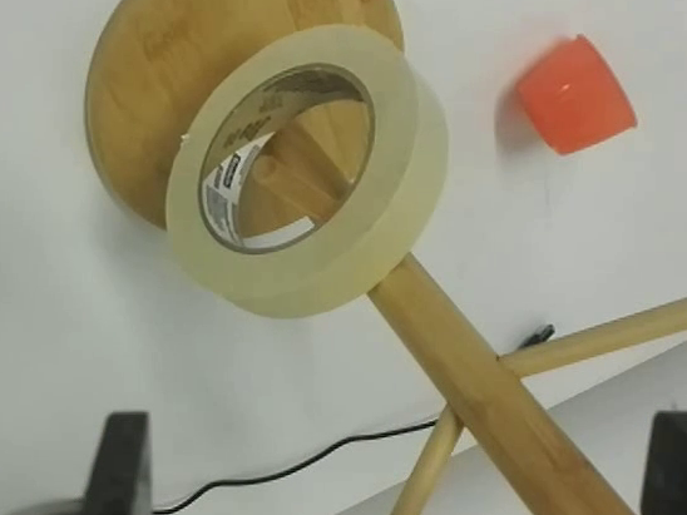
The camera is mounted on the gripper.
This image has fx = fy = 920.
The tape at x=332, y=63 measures 109 millimeters across.
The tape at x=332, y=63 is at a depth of 345 millimeters.
